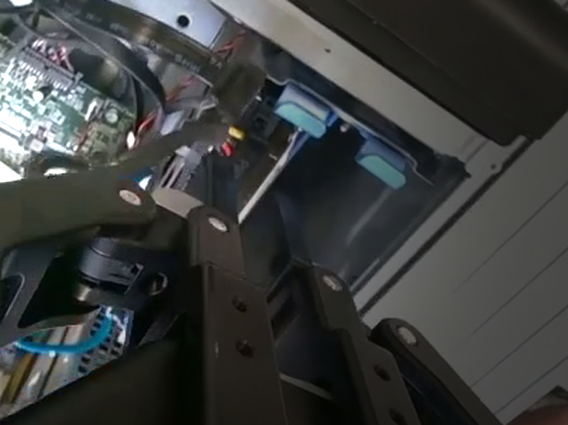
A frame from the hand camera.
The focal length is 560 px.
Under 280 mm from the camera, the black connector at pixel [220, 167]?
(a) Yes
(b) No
a
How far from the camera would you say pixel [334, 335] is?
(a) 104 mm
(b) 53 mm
a
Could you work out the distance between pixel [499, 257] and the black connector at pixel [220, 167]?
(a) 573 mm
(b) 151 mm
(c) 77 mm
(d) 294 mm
d
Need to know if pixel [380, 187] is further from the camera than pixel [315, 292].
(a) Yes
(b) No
a
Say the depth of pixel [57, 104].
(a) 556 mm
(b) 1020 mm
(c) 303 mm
c
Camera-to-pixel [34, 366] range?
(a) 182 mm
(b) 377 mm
b
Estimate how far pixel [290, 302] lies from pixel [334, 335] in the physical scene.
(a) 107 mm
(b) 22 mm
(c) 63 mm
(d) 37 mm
b
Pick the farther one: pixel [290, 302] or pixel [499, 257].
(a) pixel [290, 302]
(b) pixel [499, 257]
b
